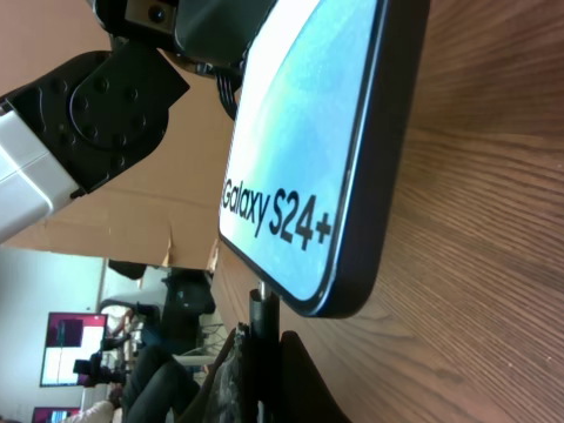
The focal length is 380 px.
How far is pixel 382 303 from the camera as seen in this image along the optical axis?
339mm

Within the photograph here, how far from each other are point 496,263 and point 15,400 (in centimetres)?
406.1

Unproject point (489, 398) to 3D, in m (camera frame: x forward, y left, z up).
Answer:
(0.237, -0.129, -0.116)

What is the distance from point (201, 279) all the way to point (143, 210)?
2733mm

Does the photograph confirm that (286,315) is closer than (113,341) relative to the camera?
Yes

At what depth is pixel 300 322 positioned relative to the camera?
1.536 ft

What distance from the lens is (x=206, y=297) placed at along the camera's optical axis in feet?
11.060

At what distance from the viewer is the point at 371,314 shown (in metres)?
0.348

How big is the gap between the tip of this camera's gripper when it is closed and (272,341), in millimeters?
13

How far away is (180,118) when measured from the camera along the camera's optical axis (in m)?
0.749

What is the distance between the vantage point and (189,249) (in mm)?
826

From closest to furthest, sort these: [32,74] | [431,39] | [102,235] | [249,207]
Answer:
[249,207] < [431,39] < [32,74] < [102,235]

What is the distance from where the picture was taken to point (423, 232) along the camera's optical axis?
1.007 feet

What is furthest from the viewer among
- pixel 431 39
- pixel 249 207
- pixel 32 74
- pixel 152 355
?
pixel 152 355

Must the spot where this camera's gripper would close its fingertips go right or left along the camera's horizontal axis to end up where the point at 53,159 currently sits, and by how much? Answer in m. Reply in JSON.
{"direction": "left", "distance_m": 0.110}

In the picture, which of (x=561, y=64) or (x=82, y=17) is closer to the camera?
(x=561, y=64)

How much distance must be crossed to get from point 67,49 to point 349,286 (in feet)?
2.510

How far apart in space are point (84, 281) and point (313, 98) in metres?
3.733

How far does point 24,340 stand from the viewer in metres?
3.167

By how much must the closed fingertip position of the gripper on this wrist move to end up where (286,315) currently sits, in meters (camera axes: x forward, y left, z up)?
(0.410, -0.007, -0.103)

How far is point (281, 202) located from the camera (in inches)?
3.20

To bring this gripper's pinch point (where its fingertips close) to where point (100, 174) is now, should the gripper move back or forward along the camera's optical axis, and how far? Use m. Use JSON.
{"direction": "forward", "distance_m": 0.098}

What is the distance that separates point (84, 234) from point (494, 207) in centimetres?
70.7

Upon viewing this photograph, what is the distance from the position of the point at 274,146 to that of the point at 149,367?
199.4 cm

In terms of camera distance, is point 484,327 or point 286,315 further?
point 286,315

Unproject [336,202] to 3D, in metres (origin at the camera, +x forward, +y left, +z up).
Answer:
(0.061, -0.009, 0.001)

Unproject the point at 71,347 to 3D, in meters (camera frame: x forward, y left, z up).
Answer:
(2.262, 1.269, -0.817)
